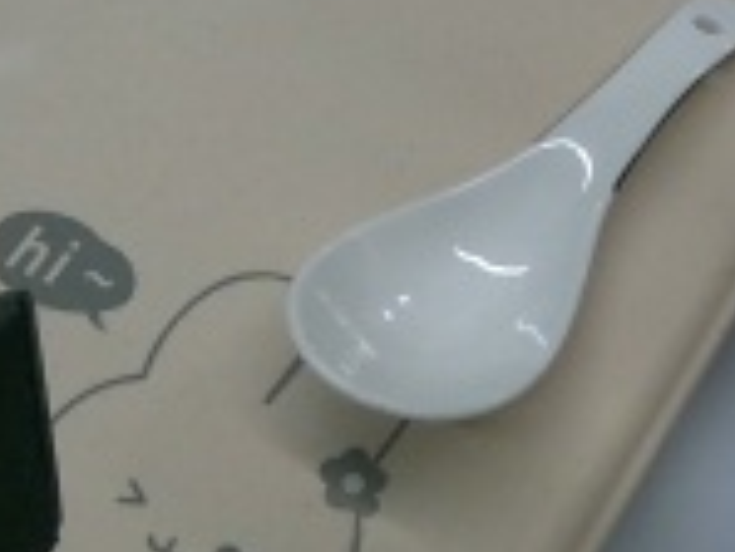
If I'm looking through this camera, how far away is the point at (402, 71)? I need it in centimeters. 22.9
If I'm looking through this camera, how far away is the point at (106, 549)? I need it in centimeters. 17.8
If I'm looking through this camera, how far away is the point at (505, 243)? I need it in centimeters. 20.0
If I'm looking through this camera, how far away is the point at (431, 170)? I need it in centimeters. 21.5
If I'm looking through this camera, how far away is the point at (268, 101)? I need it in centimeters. 22.7
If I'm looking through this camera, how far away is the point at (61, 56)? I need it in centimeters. 23.8
